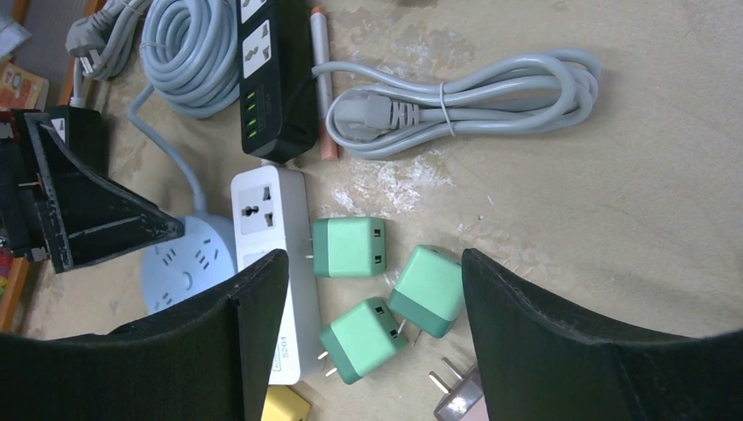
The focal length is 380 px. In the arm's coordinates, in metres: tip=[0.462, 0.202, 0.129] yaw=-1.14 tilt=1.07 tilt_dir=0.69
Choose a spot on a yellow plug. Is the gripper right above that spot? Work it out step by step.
Yellow plug: pixel (293, 405)
Going straight down, the gripper lands at: (439, 257)
Error right in the picture ~ -0.117 m
Error up in the picture ~ -0.108 m
Picture right, in the arm's axes = (cos(yaw), sin(yaw)) = (cos(-1.14), sin(-1.14)) = (0.418, -0.909)
Picture up, in the arm's axes = (-sin(yaw), cos(yaw)) = (0.909, 0.418)
Move = error right * picture right + error up * picture up = -0.117 * (0.418, -0.909) + (-0.108) * (0.909, 0.418) = (-0.147, 0.061) m
New position = tip + move = (0.462, 0.202) + (-0.147, 0.061) = (0.315, 0.263) m
Length of the move = sqrt((-0.147)**2 + 0.061**2) = 0.159 m
Lined up (within 0.02 m)? 0.159 >= 0.02, so no
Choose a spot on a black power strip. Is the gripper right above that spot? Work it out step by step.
Black power strip: pixel (274, 39)
Going straight down, the gripper lands at: (439, 257)
Error right in the picture ~ -0.109 m
Error up in the picture ~ 0.155 m
Picture right, in the arm's axes = (cos(yaw), sin(yaw)) = (cos(-1.14), sin(-1.14)) = (0.418, -0.909)
Picture up, in the arm's axes = (-sin(yaw), cos(yaw)) = (0.909, 0.418)
Move = error right * picture right + error up * picture up = -0.109 * (0.418, -0.909) + 0.155 * (0.909, 0.418) = (0.095, 0.164) m
New position = tip + move = (0.462, 0.202) + (0.095, 0.164) = (0.557, 0.366) m
Length of the move = sqrt(0.095**2 + 0.164**2) = 0.190 m
Lined up (within 0.02 m)? 0.190 >= 0.02, so no
